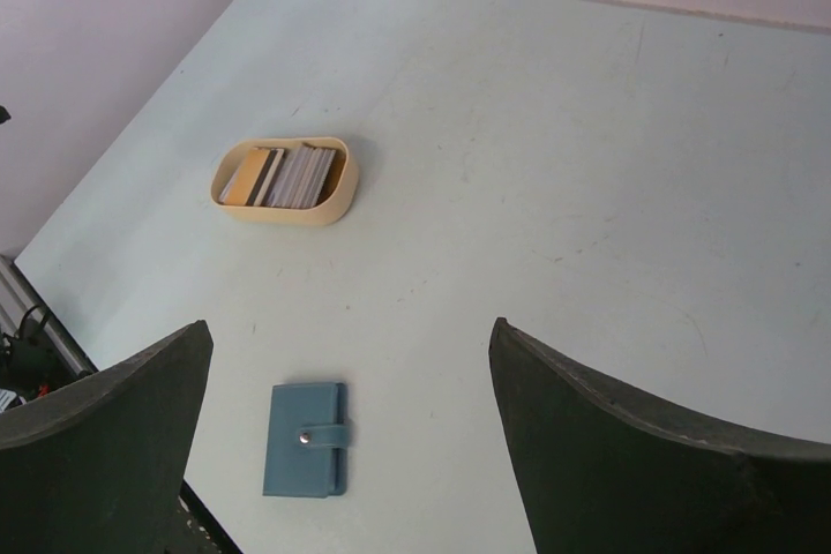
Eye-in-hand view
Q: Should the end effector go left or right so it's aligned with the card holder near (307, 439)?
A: left
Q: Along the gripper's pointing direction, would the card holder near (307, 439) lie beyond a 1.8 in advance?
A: yes
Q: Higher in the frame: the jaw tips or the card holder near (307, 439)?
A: the jaw tips
